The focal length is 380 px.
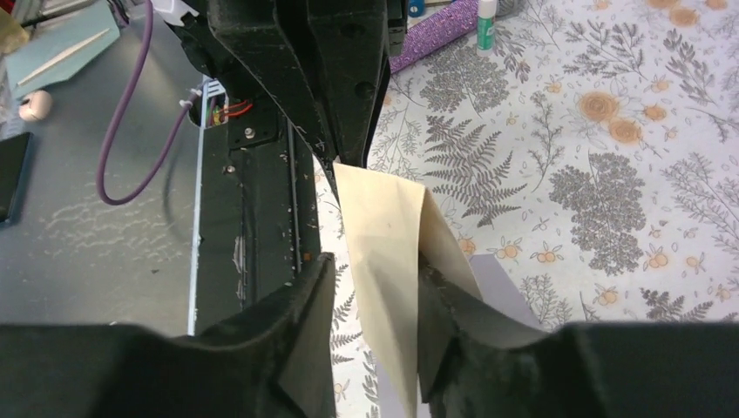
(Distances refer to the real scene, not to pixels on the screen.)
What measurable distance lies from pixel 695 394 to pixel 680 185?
0.438 metres

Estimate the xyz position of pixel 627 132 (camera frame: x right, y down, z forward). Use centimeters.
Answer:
(27.2, -8.6, 39.8)

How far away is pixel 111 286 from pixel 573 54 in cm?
63.1

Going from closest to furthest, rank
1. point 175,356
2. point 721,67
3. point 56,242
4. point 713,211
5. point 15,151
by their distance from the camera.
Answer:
1. point 175,356
2. point 713,211
3. point 721,67
4. point 56,242
5. point 15,151

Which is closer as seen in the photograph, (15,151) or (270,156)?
(270,156)

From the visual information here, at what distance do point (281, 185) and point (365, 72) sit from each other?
13.69 inches

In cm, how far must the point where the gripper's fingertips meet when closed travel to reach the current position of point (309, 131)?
6.1

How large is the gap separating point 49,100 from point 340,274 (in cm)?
60.2

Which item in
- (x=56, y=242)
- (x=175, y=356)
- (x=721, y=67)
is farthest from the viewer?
(x=56, y=242)

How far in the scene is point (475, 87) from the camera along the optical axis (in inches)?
18.20

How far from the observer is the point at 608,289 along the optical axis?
34.4 cm

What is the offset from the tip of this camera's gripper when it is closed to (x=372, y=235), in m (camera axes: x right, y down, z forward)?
(0.001, -0.009, 0.001)

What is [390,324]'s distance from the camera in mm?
155

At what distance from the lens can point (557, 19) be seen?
1.563 ft

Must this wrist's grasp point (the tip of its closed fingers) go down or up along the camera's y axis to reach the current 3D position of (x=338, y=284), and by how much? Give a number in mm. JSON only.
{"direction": "down", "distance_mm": 57}

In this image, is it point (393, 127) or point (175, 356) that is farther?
point (393, 127)

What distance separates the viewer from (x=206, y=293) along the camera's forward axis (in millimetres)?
428

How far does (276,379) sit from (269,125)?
47.4 centimetres

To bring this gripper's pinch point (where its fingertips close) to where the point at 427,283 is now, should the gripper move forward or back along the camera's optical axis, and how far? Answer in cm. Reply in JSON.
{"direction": "back", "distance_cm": 3.8}

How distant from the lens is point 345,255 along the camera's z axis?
1.354 feet

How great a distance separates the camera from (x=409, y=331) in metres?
0.145

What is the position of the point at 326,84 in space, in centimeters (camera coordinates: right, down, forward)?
(-1.8, -4.9, 14.3)

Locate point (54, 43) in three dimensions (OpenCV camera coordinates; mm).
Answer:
(-596, -319, 698)

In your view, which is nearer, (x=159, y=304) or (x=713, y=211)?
(x=713, y=211)

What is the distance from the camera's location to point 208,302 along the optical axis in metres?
0.422

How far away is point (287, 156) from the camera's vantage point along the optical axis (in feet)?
1.579

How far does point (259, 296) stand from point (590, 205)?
0.360 m
